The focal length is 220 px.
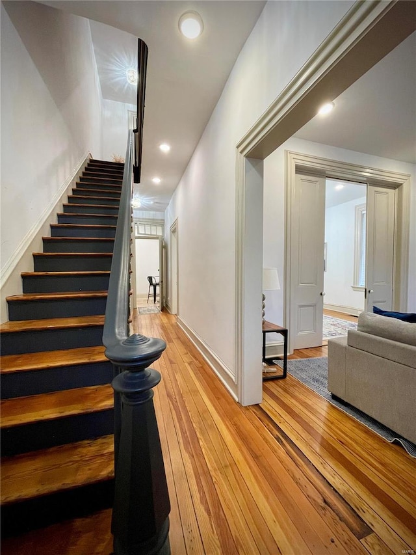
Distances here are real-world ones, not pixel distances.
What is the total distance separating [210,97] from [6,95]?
5.89 ft

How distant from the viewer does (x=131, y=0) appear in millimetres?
1513

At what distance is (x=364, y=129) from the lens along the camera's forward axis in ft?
9.11

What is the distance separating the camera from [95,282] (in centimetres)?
195

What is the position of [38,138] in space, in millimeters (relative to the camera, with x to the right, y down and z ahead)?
(-1640, -1342, 2139)

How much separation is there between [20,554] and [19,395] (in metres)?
0.67

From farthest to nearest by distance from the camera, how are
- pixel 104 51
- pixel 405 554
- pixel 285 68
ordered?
pixel 104 51, pixel 285 68, pixel 405 554

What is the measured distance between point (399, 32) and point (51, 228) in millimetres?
2922

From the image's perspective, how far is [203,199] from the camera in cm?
302

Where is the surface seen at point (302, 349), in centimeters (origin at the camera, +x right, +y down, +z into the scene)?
(137, 104, 322)

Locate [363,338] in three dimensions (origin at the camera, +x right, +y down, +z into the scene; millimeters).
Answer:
(1231, 483, 1753)

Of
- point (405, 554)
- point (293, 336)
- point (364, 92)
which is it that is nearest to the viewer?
point (405, 554)

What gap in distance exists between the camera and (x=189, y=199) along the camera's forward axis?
3811mm

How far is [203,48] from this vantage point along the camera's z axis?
1.82 m

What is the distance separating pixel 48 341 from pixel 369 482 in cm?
211

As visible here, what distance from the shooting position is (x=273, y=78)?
55.9 inches

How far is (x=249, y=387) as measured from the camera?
1.92 metres

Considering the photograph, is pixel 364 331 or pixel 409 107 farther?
pixel 409 107

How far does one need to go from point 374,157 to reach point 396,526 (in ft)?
13.6

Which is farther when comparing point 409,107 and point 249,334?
point 409,107

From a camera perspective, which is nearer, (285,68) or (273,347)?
(285,68)

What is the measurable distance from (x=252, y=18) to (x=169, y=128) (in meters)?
1.59

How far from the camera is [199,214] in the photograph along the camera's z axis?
322 centimetres
